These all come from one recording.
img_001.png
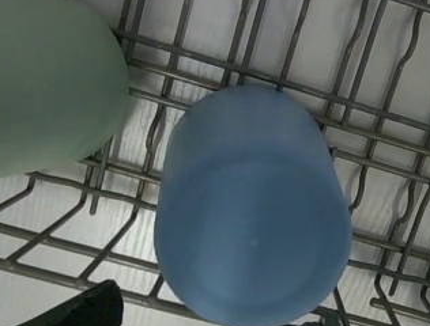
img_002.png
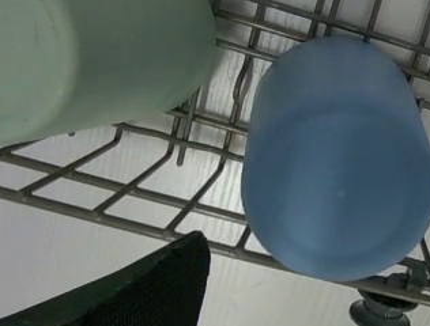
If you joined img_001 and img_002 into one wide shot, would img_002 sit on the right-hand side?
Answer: No.
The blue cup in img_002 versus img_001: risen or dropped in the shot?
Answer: Risen.
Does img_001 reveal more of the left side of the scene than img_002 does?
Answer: No.
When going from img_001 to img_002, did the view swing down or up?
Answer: Down.
